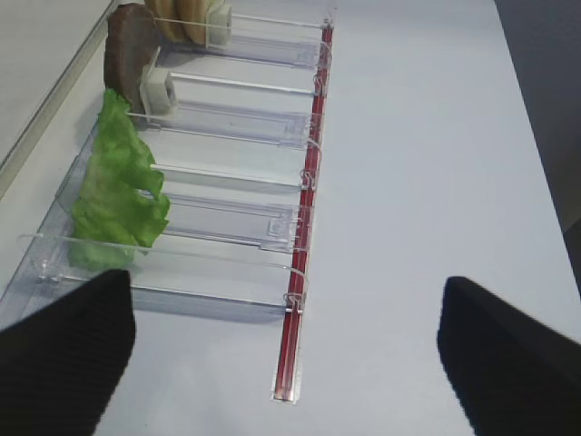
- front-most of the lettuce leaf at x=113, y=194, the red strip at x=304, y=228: the lettuce leaf
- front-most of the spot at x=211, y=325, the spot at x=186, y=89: the spot at x=211, y=325
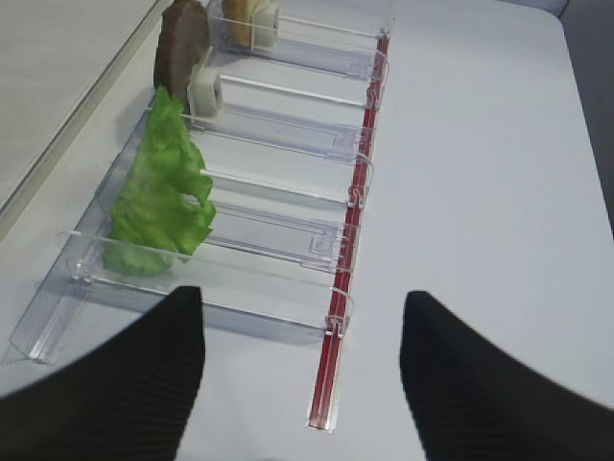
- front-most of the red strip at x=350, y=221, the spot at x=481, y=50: the red strip at x=350, y=221
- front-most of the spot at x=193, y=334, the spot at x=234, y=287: the spot at x=193, y=334
